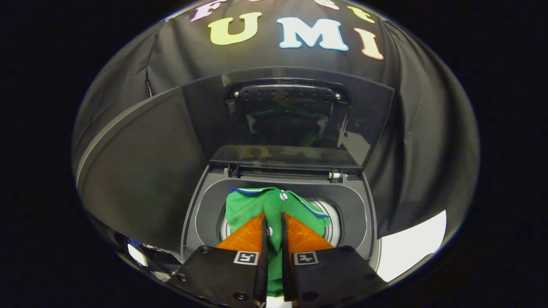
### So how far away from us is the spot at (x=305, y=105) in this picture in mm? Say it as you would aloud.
one hundred ninety-five millimetres

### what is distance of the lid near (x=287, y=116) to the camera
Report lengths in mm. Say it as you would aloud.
two hundred eighteen millimetres

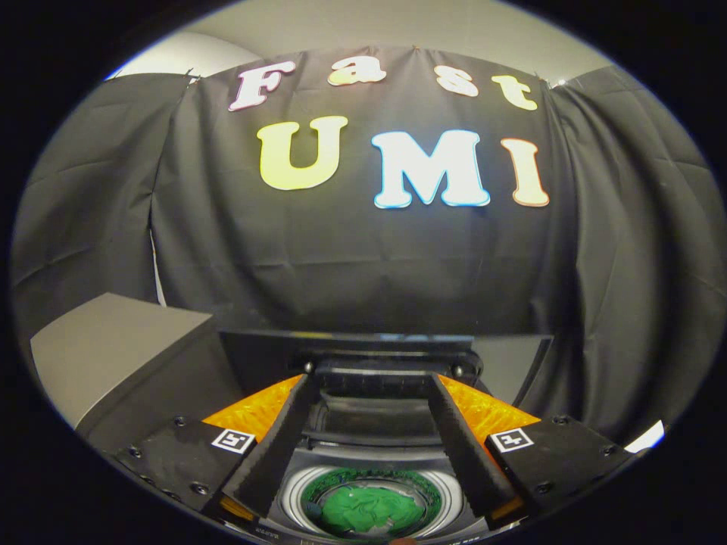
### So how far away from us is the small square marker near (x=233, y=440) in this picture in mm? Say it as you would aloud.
sixty millimetres

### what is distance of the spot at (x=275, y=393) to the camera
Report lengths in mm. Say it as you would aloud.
one hundred fifteen millimetres

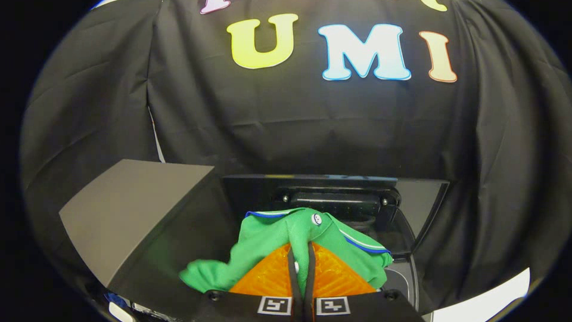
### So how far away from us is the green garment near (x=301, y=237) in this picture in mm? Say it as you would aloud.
one hundred twenty-six millimetres

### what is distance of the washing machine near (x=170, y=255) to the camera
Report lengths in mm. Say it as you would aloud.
two hundred nine millimetres

